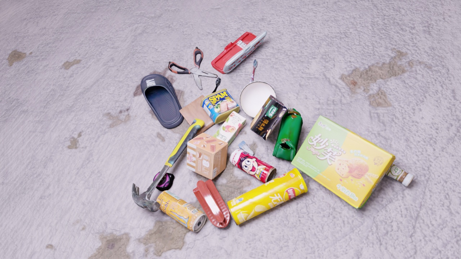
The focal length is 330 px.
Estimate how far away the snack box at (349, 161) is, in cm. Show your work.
Edges: (305, 138), (378, 183)
True size across the view ≈ 22.5 cm
Size in pixels = √((378 - 305)² + (183 - 138)²) = 86 px
Distance from the camera = focal length · true size / size in pixels = 330 · 22.5 / 86 = 86.3 cm
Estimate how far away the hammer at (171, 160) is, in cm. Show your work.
Edges: (197, 118), (149, 209)
True size across the view ≈ 31.2 cm
Size in pixels = √((197 - 149)² + (209 - 118)²) = 103 px
Distance from the camera = focal length · true size / size in pixels = 330 · 31.2 / 103 = 100.0 cm
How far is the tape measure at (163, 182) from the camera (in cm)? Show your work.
Edges: (153, 179), (174, 179)
True size across the view ≈ 6.3 cm
Size in pixels = 174 - 153 = 21 px
Distance from the camera = focal length · true size / size in pixels = 330 · 6.3 / 21 = 99.0 cm
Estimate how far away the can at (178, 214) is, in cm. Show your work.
Edges: (158, 195), (203, 226)
True size across the view ≈ 15.3 cm
Size in pixels = √((203 - 158)² + (226 - 195)²) = 55 px
Distance from the camera = focal length · true size / size in pixels = 330 · 15.3 / 55 = 91.8 cm
